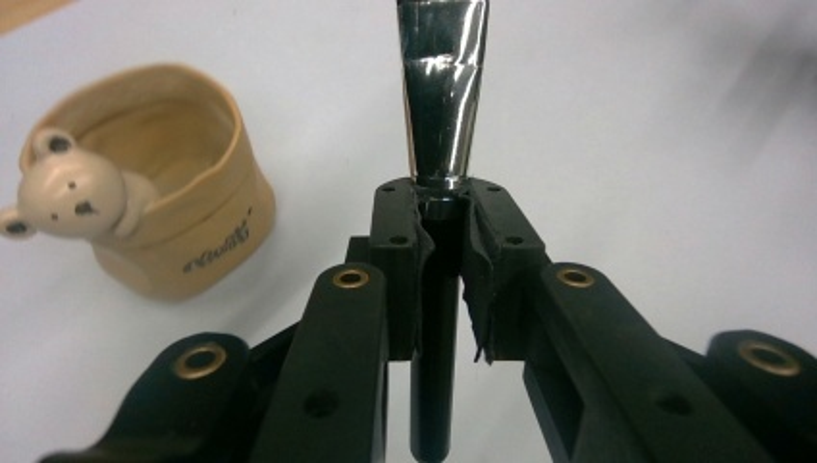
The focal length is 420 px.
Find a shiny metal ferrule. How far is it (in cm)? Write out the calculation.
Position in the image: (440, 143)
Endpoints: (405, 95), (478, 95)
Apparent span = 478 - 405 = 73 px
True span ≈ 1.4 cm
Distance = focal length × true span / apparent span = 420 × 1.4 / 73 = 8.1 cm
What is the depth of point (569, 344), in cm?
6.3
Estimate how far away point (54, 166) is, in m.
0.121
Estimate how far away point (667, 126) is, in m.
0.291
